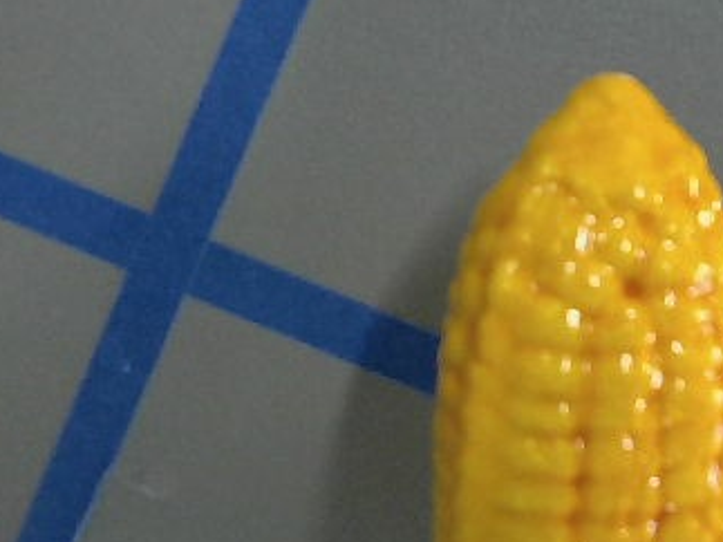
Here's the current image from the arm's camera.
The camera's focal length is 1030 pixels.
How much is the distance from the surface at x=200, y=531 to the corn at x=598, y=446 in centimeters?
8.3 cm

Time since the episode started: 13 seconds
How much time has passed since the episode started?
13 seconds

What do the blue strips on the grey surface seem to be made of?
Blue adhesive tape

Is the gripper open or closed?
Can't tell; no gripper is visible

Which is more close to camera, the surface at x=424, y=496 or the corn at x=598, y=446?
the corn at x=598, y=446

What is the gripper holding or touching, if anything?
Can't tell; the gripper isn't in view

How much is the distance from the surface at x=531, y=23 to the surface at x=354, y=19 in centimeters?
2.8 cm

